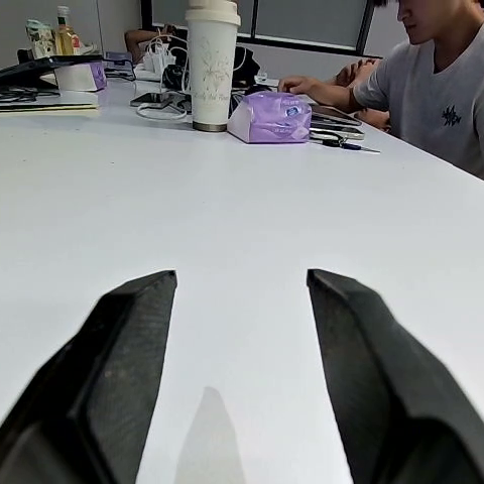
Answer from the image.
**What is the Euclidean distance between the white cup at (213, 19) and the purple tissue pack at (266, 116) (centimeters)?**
Around 15.1 centimeters

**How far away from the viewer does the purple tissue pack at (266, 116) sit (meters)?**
Around 0.479 meters

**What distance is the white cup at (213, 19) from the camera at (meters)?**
Around 0.444 meters

